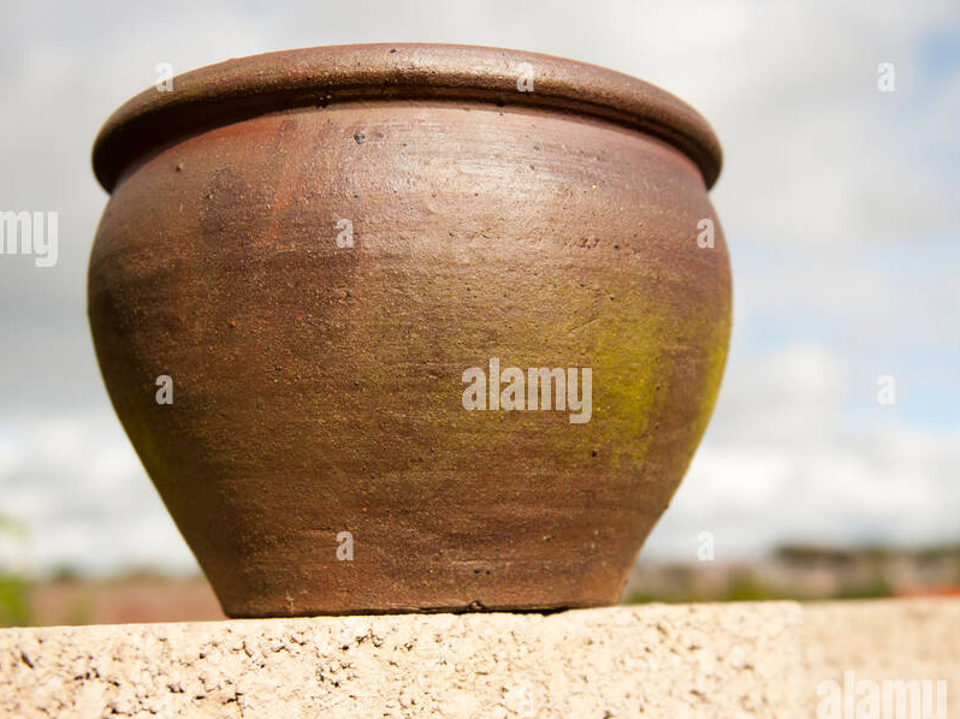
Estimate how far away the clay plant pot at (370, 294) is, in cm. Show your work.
Endpoints: (86, 319), (730, 319)
True span ~ 28.5 cm
Span in the image = 730 - 86 = 644 px
Focal length ~ 1340 px
Depth = focal length * true span / span in the image = 1340 * 28.5 / 644 = 59.3 cm
